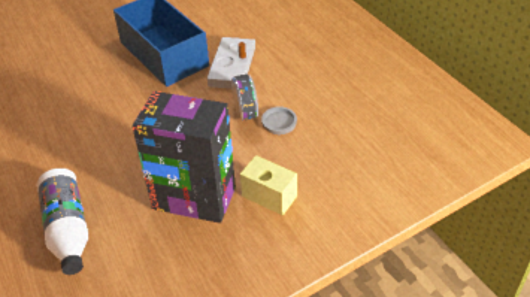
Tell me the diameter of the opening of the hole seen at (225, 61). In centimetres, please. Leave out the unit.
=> 3.6
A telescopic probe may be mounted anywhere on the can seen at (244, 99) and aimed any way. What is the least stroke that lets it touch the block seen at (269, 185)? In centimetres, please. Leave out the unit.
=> 12.1
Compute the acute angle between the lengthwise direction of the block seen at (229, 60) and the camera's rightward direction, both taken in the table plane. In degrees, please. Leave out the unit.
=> 80
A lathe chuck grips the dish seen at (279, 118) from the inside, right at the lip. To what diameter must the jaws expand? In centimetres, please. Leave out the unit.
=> 5.7
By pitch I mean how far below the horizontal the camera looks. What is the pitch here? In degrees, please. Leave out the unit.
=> 47
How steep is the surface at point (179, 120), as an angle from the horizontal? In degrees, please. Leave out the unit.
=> 0
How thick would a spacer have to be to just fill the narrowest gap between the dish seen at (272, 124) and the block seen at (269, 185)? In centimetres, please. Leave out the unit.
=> 10.8
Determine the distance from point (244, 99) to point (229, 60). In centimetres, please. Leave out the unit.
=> 19.0
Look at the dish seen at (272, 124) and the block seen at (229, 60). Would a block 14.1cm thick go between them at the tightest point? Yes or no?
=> no
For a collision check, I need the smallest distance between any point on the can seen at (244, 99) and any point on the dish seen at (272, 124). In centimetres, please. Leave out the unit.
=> 0.9
